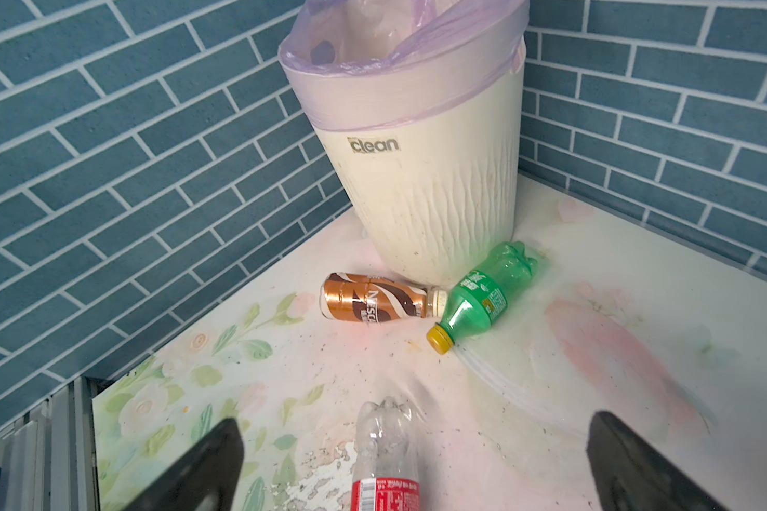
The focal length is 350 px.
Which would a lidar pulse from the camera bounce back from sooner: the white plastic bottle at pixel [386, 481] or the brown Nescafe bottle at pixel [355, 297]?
The white plastic bottle.
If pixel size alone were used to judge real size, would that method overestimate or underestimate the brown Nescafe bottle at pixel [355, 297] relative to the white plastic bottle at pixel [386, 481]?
Underestimate.
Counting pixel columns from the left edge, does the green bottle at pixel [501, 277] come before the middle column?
No.
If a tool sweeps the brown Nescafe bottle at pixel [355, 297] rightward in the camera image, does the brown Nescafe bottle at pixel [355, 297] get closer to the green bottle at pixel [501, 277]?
Yes.
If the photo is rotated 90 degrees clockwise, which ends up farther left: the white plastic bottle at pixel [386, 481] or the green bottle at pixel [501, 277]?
The white plastic bottle.
